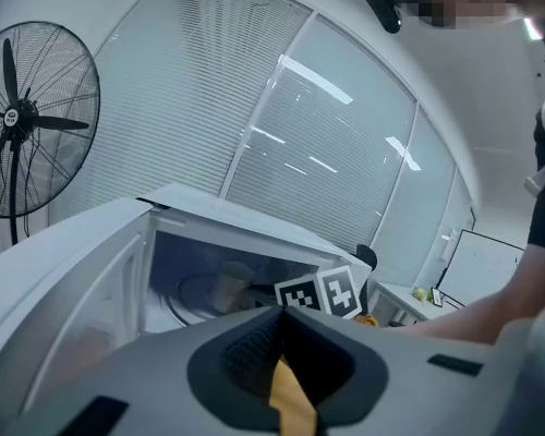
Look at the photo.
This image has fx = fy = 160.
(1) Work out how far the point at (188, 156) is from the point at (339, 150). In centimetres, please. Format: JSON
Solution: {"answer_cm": 83.9}
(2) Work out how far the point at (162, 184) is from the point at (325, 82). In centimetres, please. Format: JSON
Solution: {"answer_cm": 107.3}
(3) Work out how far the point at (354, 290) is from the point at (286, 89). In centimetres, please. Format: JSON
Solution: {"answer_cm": 99.1}
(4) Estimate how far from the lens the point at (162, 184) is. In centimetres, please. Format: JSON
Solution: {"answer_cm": 73.1}
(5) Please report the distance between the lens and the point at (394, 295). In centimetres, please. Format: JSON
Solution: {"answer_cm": 104.2}
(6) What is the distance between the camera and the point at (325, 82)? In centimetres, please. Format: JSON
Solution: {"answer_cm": 81.2}
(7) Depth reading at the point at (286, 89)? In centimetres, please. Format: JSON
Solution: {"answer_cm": 77.8}
